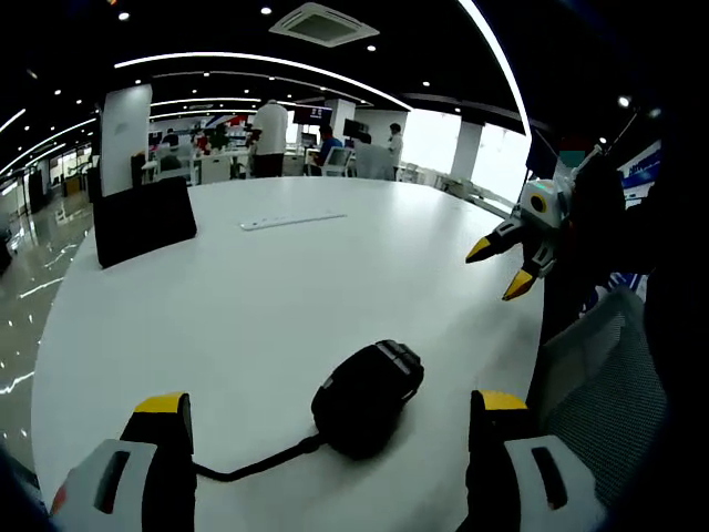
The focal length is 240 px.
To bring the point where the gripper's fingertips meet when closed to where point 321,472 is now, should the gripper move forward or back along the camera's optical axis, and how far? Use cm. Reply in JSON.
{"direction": "forward", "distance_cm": 2.3}

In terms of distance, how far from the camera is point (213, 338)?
0.232m

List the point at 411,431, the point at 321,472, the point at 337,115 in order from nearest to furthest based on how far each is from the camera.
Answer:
the point at 321,472 < the point at 411,431 < the point at 337,115

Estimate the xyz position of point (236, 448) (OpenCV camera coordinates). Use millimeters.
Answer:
(-86, 137, 141)

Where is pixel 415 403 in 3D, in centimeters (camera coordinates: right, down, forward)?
(7.3, 12.5, 20.5)

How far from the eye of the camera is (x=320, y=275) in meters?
0.376

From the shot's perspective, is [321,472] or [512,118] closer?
[321,472]

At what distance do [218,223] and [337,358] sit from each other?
447 millimetres

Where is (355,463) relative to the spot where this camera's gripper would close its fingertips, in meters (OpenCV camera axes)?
(0.006, 0.091, 0.034)

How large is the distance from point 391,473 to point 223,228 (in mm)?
532

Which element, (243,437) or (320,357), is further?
(320,357)

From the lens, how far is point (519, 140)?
3.190m

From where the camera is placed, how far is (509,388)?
0.731 ft

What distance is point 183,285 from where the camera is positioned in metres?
0.294

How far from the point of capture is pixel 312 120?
9.637 ft

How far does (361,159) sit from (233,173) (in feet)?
6.950

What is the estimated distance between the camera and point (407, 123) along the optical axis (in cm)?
483.1

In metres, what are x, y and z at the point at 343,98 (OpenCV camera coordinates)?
(0.025, -4.578, 4.689)

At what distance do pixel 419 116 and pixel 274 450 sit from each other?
6.324m

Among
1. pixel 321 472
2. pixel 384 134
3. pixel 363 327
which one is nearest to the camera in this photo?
pixel 321 472

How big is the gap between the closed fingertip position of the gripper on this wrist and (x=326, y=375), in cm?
11.7

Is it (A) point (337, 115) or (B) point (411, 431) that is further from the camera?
(A) point (337, 115)

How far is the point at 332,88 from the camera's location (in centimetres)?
411.8

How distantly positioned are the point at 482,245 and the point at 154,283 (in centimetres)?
49.6

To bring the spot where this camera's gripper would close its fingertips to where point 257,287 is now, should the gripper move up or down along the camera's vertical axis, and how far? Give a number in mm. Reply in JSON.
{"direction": "up", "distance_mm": 47}

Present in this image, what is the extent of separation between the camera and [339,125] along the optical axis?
4.965 m

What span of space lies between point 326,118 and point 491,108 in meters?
3.275
